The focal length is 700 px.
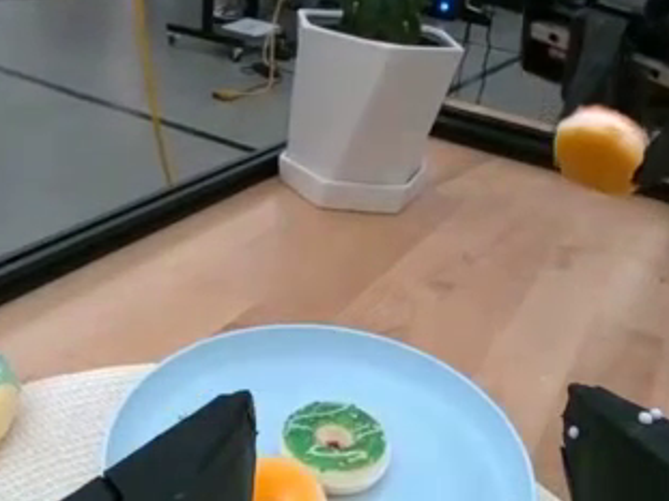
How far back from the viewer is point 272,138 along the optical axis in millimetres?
3198

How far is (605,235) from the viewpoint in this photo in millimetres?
602

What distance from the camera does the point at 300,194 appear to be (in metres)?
0.602

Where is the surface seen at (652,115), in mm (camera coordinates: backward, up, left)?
(-385, 74, -175)

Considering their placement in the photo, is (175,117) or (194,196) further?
(175,117)

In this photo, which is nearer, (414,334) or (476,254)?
(414,334)

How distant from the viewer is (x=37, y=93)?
3392 mm

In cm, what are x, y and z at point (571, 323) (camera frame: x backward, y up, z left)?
(-46.4, -4.9, -15.9)

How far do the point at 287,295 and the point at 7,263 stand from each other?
6.73 inches

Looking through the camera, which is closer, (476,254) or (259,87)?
(476,254)

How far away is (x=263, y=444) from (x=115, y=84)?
11.857 feet

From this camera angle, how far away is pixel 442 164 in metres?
0.715

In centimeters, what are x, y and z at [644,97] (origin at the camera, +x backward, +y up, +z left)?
(-38.2, 8.3, -16.9)

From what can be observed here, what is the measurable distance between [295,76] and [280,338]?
26.2 cm

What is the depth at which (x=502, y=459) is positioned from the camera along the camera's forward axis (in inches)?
12.62

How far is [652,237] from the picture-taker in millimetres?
609

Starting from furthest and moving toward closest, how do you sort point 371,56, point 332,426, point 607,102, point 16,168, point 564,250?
1. point 16,168
2. point 564,250
3. point 371,56
4. point 607,102
5. point 332,426

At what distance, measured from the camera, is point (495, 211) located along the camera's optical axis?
2.032 ft

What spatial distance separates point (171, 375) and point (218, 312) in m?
0.086

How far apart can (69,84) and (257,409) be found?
11.848 feet

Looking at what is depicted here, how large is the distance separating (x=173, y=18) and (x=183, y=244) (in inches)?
186.89

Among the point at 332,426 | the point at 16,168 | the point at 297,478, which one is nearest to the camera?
the point at 297,478

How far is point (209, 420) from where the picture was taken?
91mm
